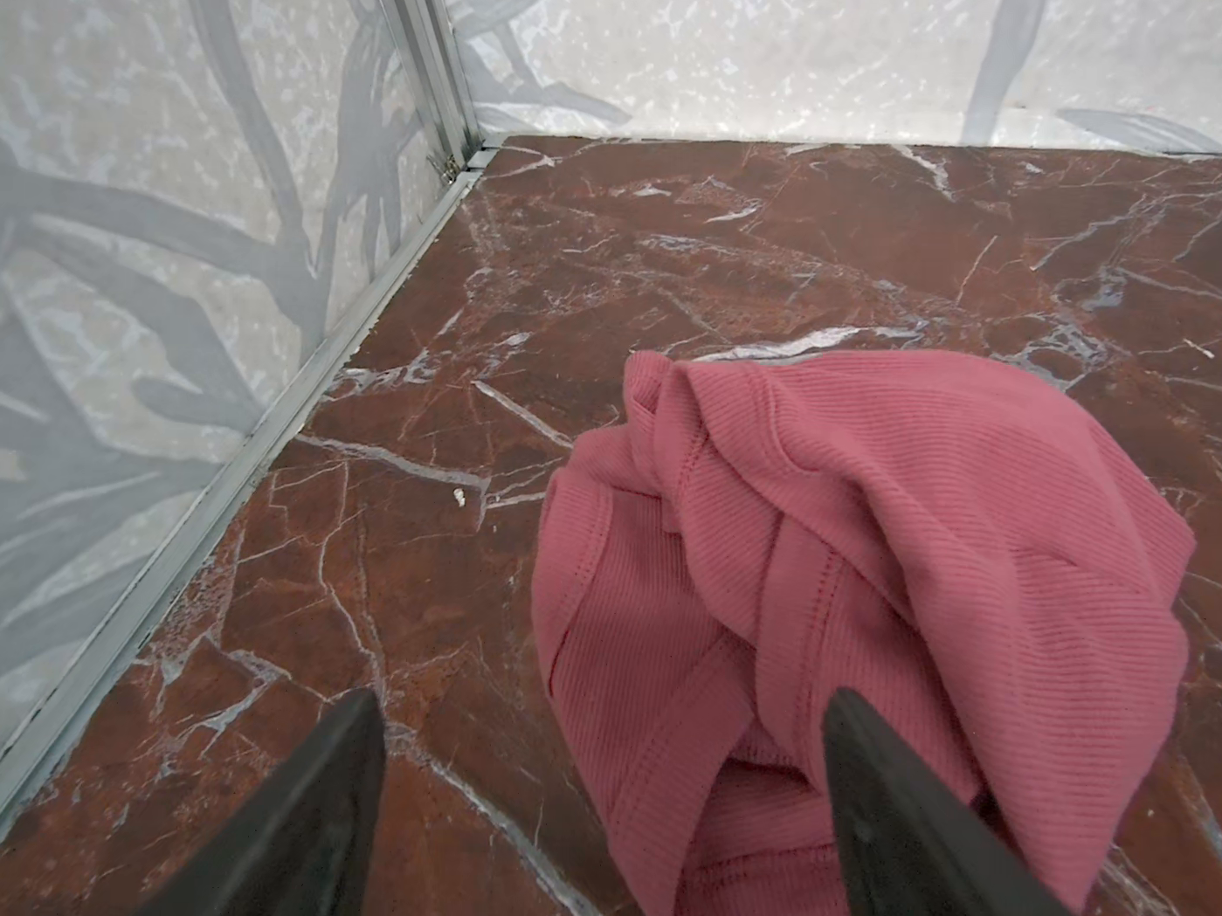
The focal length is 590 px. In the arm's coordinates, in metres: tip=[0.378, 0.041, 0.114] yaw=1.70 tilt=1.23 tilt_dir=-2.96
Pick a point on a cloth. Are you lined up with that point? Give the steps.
Cloth: at (889, 526)
Going straight down, the gripper lands at: (640, 822)
Error right in the picture ≈ 0.061 m
Error up in the picture ≈ 0.041 m
Picture right, in the arm's axes = (cos(yaw), sin(yaw)) = (cos(1.70), sin(1.70)) = (-0.129, 0.992)
Picture up, in the arm's axes = (-sin(yaw), cos(yaw)) = (-0.992, -0.129)
Move = error right · picture right + error up · picture up = 0.061 · (-0.129, 0.992) + 0.041 · (-0.992, -0.129) = (-0.049, 0.055) m
Goal = tip + move = (0.378, 0.041) + (-0.049, 0.055) = (0.329, 0.096) m
Length of the move = √((-0.049)² + 0.055²) = 0.074 m
Lined up (within 0.02 m)? 0.074 ≥ 0.02, so no
